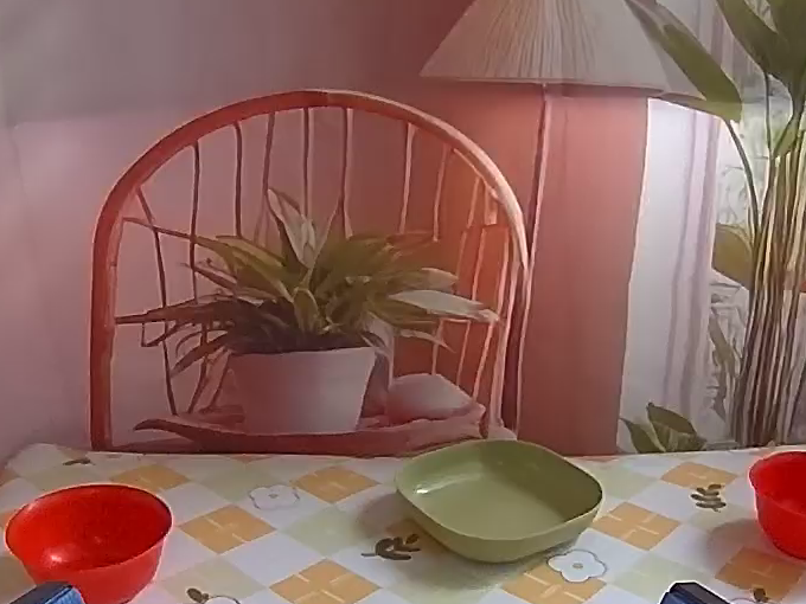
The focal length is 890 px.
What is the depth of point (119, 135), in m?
0.713
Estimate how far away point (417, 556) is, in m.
0.646
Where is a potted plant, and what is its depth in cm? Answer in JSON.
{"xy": [301, 314], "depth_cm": 83.2}
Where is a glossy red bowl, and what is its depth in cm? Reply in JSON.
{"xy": [97, 539], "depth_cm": 62.7}
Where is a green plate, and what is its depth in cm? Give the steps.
Position in the image: (499, 501)
Endpoints: (405, 501), (600, 501)
Span in the image = 600 - 405 = 195 px
Physical span ≈ 15.5 cm
Depth = focal length × physical span / span in the image = 890 × 15.5 / 195 = 70.7 cm
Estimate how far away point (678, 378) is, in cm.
91.6
